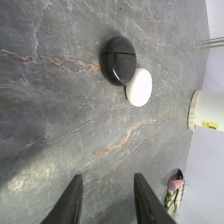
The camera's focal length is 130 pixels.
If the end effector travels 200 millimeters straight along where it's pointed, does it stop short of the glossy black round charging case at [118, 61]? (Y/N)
N.
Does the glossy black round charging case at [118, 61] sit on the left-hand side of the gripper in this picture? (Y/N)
N.
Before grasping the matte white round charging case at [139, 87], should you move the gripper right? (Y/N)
Y.
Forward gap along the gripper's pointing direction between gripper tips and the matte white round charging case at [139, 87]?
9.9 centimeters.
